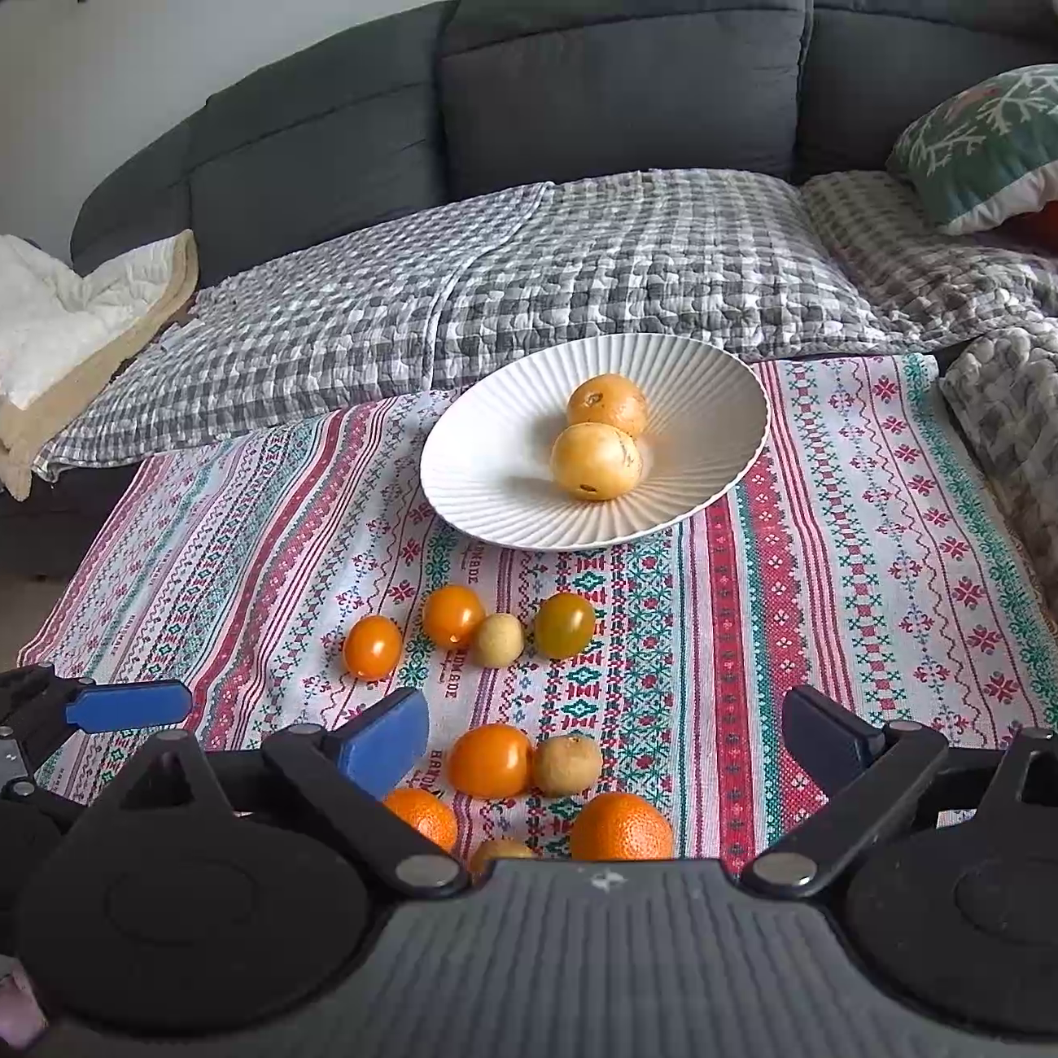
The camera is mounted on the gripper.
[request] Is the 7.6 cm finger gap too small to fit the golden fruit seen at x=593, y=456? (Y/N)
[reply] N
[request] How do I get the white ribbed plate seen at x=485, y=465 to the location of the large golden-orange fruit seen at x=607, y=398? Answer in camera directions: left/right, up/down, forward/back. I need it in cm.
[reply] 7.7 cm to the right, 3.8 cm up and 1.5 cm back
